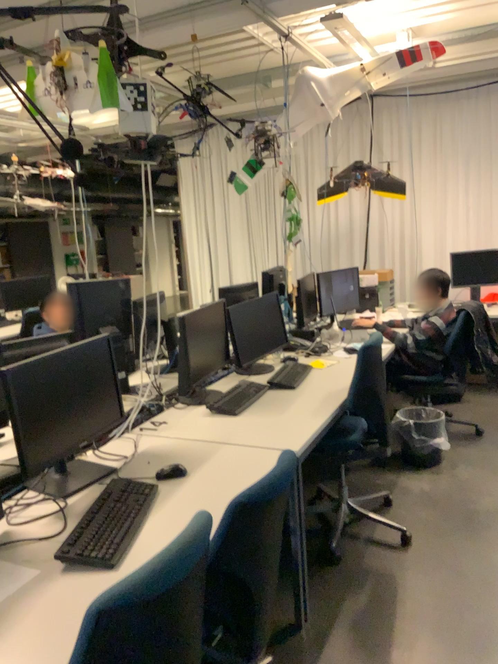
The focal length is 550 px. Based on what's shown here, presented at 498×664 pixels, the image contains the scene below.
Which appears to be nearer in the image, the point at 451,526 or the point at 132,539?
the point at 132,539

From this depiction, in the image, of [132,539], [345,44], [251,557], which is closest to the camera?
[251,557]

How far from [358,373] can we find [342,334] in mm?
1414

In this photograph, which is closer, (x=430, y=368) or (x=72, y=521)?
(x=72, y=521)

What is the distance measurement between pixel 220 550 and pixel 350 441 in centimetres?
153

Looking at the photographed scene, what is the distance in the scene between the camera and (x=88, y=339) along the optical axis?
213 centimetres

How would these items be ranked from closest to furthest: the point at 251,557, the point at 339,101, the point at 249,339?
the point at 251,557
the point at 249,339
the point at 339,101

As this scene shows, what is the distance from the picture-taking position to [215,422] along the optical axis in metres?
2.51

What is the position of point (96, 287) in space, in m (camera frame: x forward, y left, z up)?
(3.02, 0.83, 0.20)

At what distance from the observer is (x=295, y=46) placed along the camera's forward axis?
3631 millimetres

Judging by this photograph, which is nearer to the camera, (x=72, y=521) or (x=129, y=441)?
(x=72, y=521)

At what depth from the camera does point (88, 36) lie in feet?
6.43

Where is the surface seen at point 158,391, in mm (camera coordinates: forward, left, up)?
(2938, 475, -355)

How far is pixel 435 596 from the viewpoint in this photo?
91.9 inches

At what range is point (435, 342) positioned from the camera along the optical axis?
3.87 metres

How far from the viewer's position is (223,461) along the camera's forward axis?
2.08 metres

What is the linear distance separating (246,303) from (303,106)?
1.74 m

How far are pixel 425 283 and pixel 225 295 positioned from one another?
1.56 metres

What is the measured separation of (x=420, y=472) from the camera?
350cm

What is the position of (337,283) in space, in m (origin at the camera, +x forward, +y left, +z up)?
(4.65, -0.75, 0.35)

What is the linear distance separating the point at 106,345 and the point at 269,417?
32.6 inches

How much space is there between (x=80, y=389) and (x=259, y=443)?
0.74 metres

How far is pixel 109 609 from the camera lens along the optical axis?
90 centimetres
